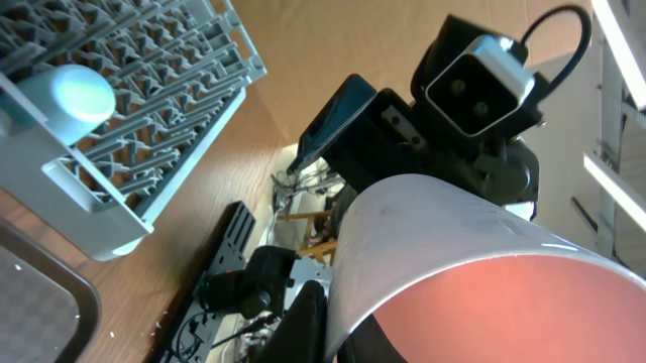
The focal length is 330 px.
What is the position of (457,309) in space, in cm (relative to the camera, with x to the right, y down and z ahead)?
(4.6, 4.5, 11.4)

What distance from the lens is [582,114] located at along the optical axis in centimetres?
325.4

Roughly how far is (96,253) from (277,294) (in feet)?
0.718

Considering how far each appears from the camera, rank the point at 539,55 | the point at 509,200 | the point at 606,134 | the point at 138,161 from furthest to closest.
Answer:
the point at 606,134 > the point at 539,55 > the point at 138,161 > the point at 509,200

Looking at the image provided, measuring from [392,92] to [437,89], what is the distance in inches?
1.43

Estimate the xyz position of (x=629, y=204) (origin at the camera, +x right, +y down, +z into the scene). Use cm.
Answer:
(294.1, 21.5, 314.1)

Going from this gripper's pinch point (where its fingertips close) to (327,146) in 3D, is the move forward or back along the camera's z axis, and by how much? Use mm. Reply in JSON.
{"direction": "forward", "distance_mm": 95}

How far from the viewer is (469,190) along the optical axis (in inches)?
8.25

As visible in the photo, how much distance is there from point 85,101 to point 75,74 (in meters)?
0.026

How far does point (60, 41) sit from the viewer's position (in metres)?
0.377

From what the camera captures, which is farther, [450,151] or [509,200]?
[509,200]

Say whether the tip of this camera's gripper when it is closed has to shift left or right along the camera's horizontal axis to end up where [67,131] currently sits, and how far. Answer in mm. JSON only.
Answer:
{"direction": "left", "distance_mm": 248}

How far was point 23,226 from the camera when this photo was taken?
327 mm

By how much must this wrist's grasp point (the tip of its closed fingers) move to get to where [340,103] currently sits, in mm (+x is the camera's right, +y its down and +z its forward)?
(10, -79, 95)

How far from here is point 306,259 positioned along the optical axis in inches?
18.37

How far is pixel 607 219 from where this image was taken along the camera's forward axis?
3.644 meters

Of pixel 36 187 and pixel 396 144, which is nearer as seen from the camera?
pixel 396 144

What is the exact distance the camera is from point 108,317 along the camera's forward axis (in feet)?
1.247

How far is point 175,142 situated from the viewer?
1.600 ft

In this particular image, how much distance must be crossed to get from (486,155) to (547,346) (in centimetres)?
19.1

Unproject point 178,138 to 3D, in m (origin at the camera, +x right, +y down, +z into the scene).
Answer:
(-0.216, -0.064, 0.478)

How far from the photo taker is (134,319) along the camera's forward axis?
409mm

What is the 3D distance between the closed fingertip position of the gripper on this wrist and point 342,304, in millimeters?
30

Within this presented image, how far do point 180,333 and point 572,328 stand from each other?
0.467 metres

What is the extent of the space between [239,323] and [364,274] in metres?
0.564

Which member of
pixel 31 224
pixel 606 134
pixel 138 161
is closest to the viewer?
pixel 31 224

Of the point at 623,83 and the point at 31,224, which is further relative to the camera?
the point at 623,83
